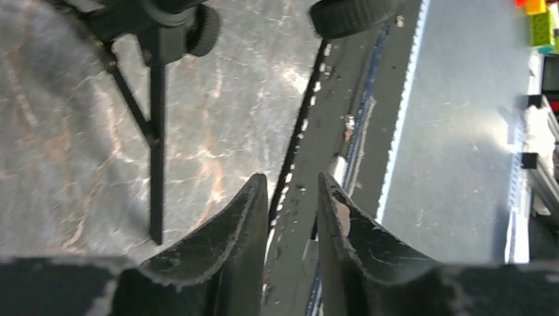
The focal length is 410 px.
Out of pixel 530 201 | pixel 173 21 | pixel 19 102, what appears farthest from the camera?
pixel 530 201

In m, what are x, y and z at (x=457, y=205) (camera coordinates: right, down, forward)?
(0.214, 0.057, 0.488)

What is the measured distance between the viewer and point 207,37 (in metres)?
0.167

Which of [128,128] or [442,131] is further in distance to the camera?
[442,131]

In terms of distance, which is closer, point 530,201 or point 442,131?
point 442,131

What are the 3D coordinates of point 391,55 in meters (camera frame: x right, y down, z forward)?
(0.107, -0.098, 0.382)

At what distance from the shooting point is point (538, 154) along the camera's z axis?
66.1 cm

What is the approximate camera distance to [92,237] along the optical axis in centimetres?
20.0

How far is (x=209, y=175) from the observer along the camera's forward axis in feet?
0.804

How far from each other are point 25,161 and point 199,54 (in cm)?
8.8

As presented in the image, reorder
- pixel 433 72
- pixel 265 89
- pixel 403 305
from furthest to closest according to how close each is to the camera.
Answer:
pixel 433 72 > pixel 265 89 > pixel 403 305

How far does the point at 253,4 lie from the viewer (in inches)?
10.46

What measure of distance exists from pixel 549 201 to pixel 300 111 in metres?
0.705

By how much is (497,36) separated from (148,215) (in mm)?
594

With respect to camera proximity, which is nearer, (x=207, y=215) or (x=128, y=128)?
(x=128, y=128)

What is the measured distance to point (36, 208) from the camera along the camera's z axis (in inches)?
7.21

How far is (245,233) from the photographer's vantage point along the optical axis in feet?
0.304

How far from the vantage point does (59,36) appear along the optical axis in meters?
0.187

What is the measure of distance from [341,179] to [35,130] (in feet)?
0.714

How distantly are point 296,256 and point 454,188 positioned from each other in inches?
10.74

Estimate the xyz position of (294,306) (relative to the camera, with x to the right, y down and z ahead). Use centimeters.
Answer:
(1.1, 10.4, 29.5)

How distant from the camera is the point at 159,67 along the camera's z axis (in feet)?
0.524

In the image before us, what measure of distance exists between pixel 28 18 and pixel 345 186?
0.239m
